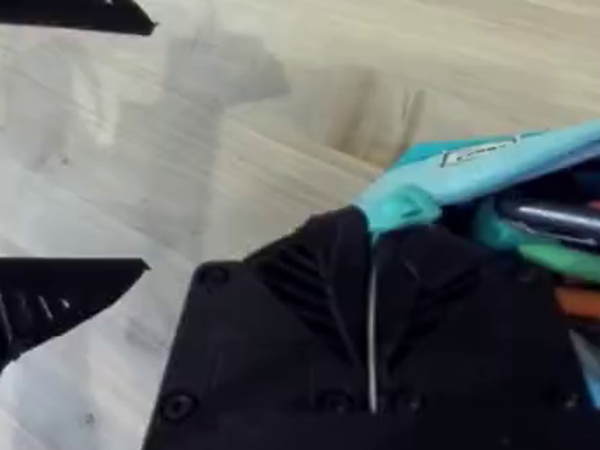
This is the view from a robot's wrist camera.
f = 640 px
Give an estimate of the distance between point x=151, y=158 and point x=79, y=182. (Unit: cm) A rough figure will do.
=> 6 cm
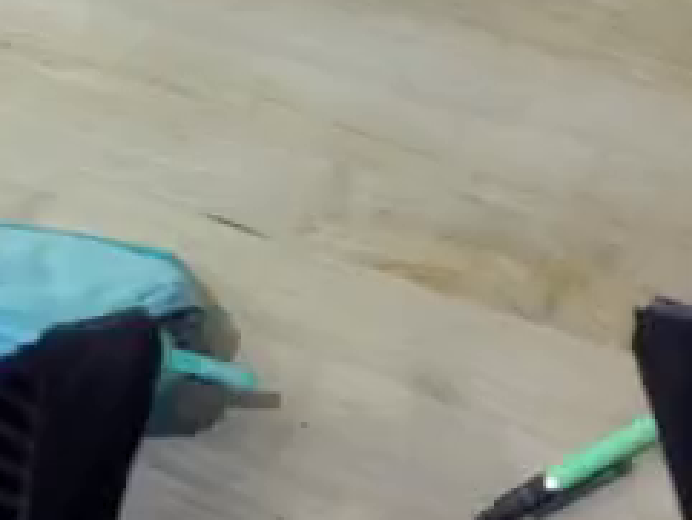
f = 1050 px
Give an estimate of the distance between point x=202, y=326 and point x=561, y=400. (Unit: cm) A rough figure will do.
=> 16 cm
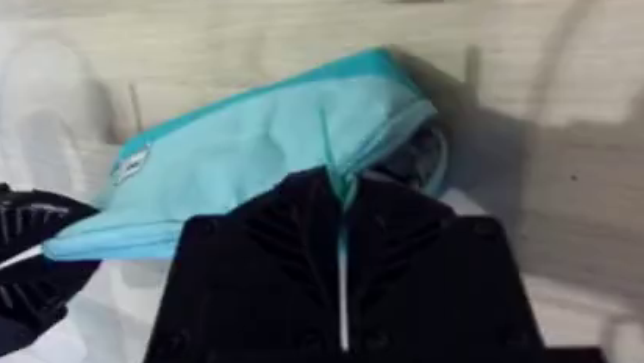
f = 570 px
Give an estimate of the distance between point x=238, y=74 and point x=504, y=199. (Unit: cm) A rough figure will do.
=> 17 cm
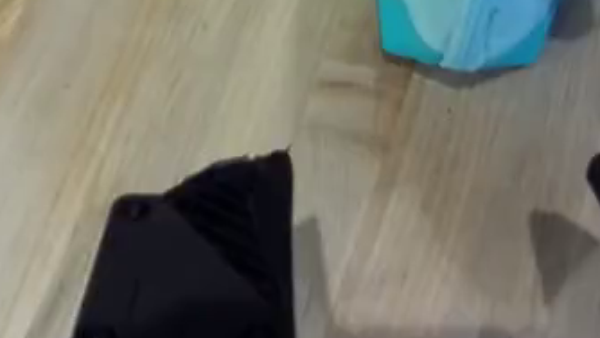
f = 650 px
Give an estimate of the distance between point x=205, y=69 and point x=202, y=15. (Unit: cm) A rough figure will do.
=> 3 cm
